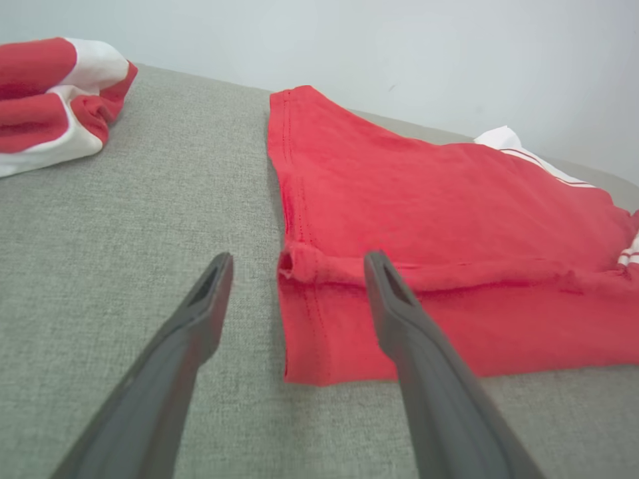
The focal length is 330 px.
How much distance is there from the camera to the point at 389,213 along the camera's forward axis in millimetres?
238

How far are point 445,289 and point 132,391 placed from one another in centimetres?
18.0

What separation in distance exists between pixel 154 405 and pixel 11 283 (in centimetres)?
12.5

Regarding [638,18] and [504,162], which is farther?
[638,18]

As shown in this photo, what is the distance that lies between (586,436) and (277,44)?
55.1 cm

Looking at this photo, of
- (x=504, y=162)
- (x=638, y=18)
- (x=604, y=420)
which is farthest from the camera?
(x=638, y=18)

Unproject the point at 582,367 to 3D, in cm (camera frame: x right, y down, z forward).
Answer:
(16.3, 8.0, 20.4)

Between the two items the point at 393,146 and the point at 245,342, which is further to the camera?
the point at 393,146

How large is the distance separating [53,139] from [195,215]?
8.2 cm

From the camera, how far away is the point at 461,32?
53.2 centimetres

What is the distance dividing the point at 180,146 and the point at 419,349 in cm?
21.3

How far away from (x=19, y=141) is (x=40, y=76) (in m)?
0.045

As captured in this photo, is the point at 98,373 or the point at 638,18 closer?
the point at 98,373

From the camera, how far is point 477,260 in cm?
23.3

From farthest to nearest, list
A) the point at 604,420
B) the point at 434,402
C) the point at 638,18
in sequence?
the point at 638,18 → the point at 604,420 → the point at 434,402

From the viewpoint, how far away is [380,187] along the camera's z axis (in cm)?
25.8

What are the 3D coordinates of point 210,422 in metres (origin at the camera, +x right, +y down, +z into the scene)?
(-0.042, 0.072, 0.120)

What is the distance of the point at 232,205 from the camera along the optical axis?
19.8 cm

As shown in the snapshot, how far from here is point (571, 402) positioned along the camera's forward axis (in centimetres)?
18.4

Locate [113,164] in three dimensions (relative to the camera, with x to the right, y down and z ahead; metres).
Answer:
(-0.127, -0.047, 0.192)

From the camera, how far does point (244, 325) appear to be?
149 millimetres

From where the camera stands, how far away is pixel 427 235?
235 millimetres

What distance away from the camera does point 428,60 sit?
552mm
